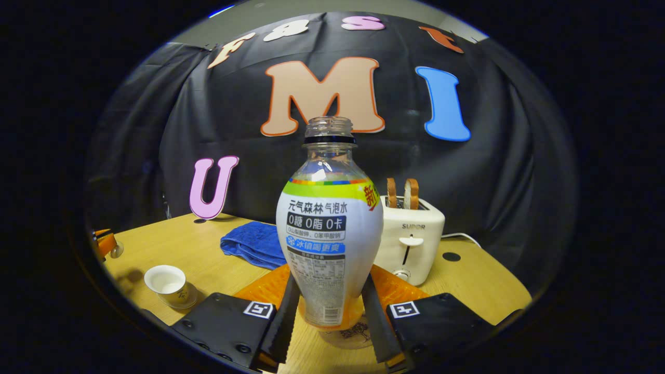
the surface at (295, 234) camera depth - 72 millimeters
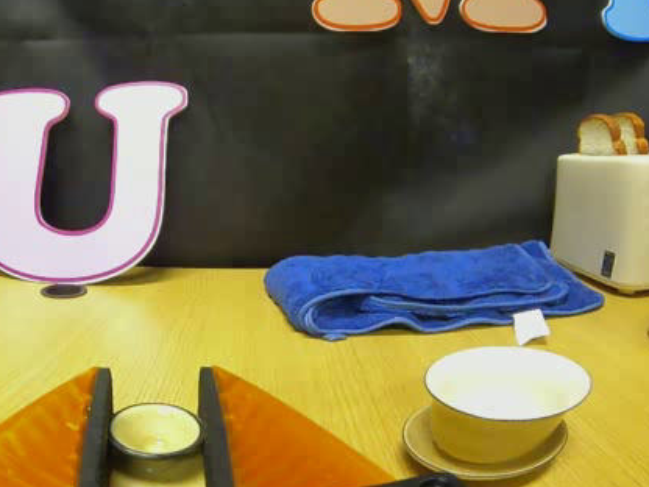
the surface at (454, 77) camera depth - 637 millimeters
